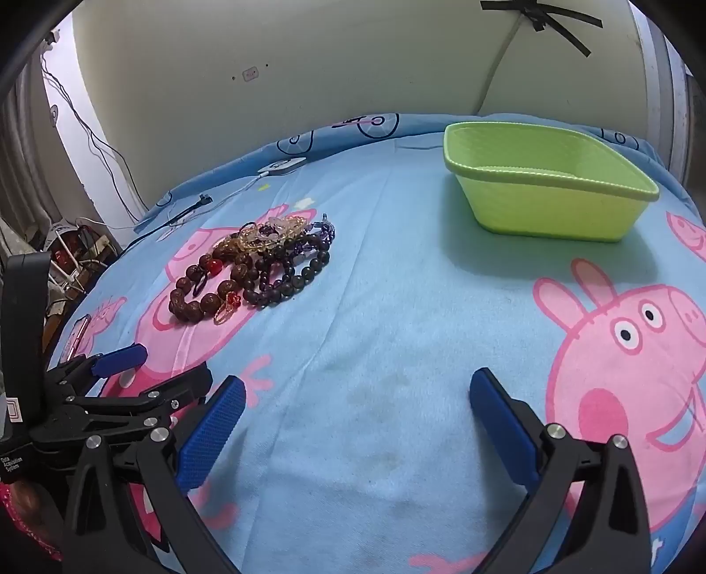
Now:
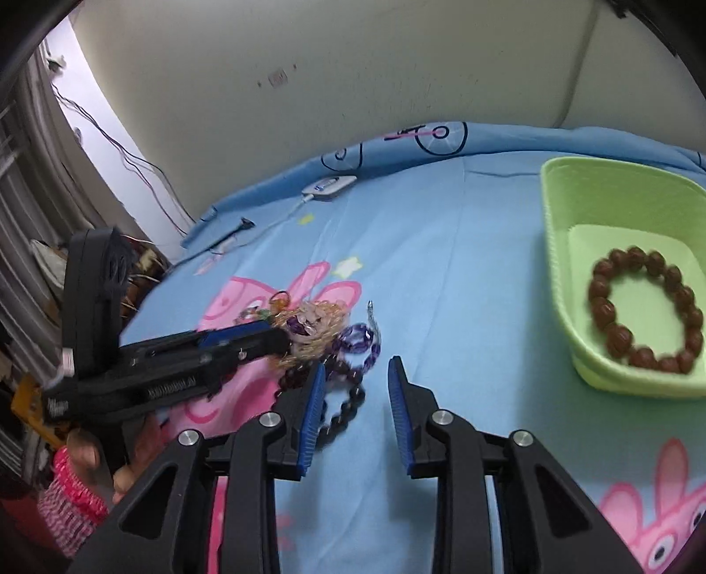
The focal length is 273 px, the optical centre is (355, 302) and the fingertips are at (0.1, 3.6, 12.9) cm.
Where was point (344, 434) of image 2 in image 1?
[313, 283]
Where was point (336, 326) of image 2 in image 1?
[300, 226]
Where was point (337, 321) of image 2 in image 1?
[301, 223]
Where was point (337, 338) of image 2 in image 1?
[301, 230]
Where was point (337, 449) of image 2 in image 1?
[306, 293]
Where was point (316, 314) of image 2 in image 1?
[283, 222]
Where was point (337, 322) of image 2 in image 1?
[301, 224]
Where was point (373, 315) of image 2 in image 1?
[327, 219]
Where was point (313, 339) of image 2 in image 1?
[283, 234]
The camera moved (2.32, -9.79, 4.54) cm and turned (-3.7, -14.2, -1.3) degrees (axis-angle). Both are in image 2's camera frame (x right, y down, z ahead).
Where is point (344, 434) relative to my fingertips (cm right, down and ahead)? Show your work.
Same point in image 1: (313, 283)
Lens distortion: small
Without the rotation = (313, 283) rotated by (3.7, 14.2, 1.3) degrees = (382, 265)
Disparity in y = 265 - 434 = -169 px
Pixels from centre = 265 - 302 = -37 px
Depth = (focal length * move down - pixels from centre * move ahead) / disparity = (273 * (-9.79) - (-37) * 4.54) / (-169) = (-2672.67 - (-167.98)) / (-169) = -2504.69 / (-169) = 14.8 cm
Right of the camera: about -0.7 cm
Down from the camera: about 7.8 cm
Offset = (right, down, depth) - fingertips = (-0.7, 7.8, 14.8) - (0.1, 3.6, 12.9) = (-0.8, 4.2, 1.9) cm
Between the fingers? no
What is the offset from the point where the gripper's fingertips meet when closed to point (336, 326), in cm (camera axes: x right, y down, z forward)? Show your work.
Same point in image 1: (300, 226)
Lens distortion: small
Without the rotation = (300, 226) rotated by (3.7, 14.2, 1.3) degrees = (370, 208)
Disparity in y = 208 - 326 = -118 px
Pixels from centre = 208 - 302 = -94 px
Depth = (focal length * move down - pixels from centre * move ahead) / disparity = (273 * (-9.79) - (-94) * 4.54) / (-118) = (-2672.67 - (-426.76)) / (-118) = -2245.91 / (-118) = 19.0 cm
Right of the camera = (x - centre x) * depth / focal length = (336 - 355) * 19.0 / 273 = -1.3 cm
Down from the camera = (y - centre y) * depth / focal length = (326 - 302) * 19.0 / 273 = 1.7 cm
Offset = (right, down, depth) - fingertips = (-1.3, 1.7, 19.0) - (0.1, 3.6, 12.9) = (-1.4, -1.9, 6.1) cm
Between the fingers? no
